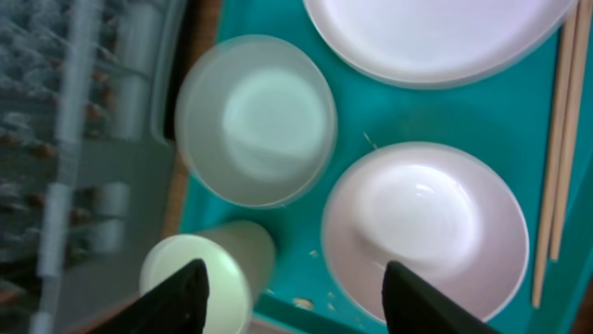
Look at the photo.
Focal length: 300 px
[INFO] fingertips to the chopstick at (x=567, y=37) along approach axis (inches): 5.5
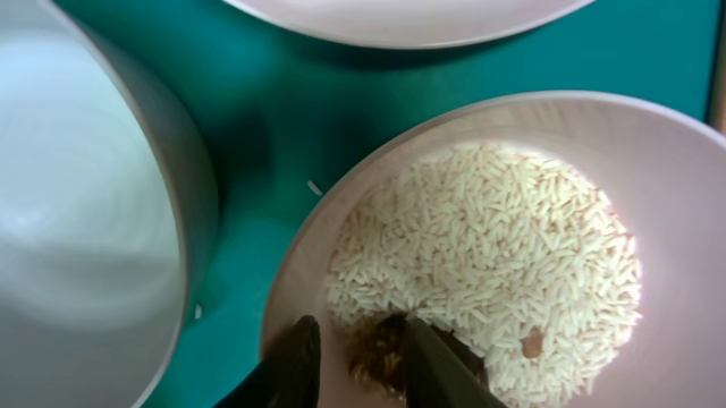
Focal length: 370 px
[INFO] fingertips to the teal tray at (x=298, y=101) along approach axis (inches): 1.8
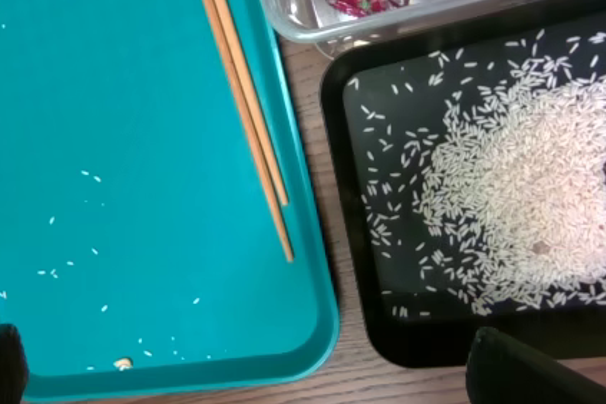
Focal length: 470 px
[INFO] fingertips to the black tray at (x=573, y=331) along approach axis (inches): 5.4
